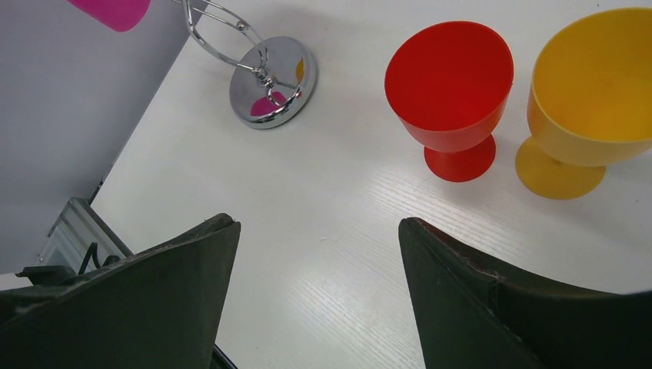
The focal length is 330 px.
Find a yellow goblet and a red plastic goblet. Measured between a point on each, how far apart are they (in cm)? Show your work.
Yellow goblet: pixel (590, 105), depth ≈ 23.9 cm
Red plastic goblet: pixel (449, 76), depth ≈ 25.6 cm
Offset in the image plane ≈ 10.0 cm
Depth offset = 25.6 - 23.9 = 1.7 cm
Total distance = sqrt(offset in the image plane^2 + depth offset^2) = sqrt(10.0^2 + 1.7^2) = 10.1 cm
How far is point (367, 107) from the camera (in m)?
0.434
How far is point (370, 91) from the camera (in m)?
0.437
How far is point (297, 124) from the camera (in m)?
0.474
